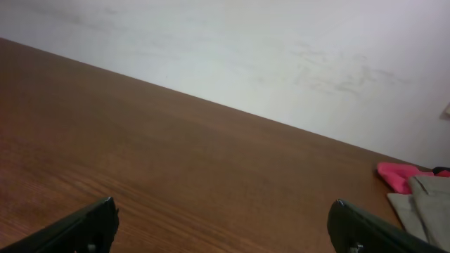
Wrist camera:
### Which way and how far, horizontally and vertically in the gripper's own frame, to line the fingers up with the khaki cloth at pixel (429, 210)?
right 33.4 centimeters and down 20.7 centimeters

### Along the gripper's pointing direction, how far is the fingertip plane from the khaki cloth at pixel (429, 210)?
20.8 centimeters

